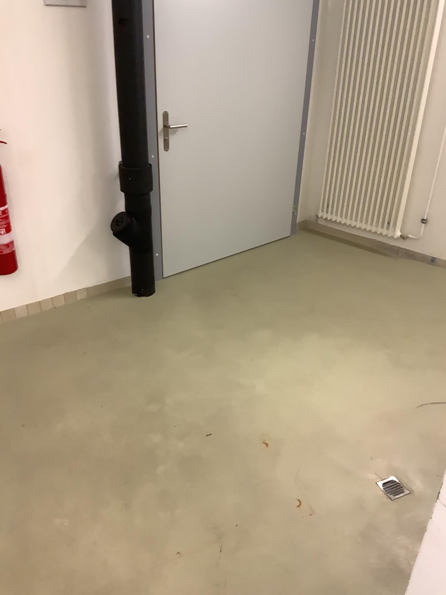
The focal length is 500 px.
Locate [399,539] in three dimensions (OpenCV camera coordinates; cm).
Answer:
(61, 85, 170)

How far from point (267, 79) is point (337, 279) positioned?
4.85 feet

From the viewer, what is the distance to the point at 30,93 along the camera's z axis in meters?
2.53

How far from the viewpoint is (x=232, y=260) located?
148 inches

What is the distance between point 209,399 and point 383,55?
2687mm

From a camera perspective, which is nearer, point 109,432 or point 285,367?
point 109,432

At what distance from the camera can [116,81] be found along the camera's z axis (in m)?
2.73

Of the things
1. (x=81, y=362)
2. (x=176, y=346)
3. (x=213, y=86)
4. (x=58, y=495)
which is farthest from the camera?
(x=213, y=86)

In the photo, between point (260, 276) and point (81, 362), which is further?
point (260, 276)

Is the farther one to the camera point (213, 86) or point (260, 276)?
point (260, 276)

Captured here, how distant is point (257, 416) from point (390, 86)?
101 inches

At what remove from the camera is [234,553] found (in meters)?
1.63

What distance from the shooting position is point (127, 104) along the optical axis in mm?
2799

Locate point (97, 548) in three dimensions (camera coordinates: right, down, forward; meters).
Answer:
(-0.41, 0.85, 1.63)

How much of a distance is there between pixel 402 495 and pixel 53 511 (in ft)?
4.20

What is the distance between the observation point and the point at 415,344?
9.11ft

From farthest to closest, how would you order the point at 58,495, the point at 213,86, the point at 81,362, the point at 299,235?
the point at 299,235 > the point at 213,86 > the point at 81,362 > the point at 58,495

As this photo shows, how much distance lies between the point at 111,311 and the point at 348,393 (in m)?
1.48

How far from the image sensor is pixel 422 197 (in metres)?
3.66

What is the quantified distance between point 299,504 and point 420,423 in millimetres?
748

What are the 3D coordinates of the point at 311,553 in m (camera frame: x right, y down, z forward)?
(0.29, 0.87, 1.64)

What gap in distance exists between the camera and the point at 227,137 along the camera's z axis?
11.2 ft

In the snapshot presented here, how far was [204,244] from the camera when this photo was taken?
11.9 feet
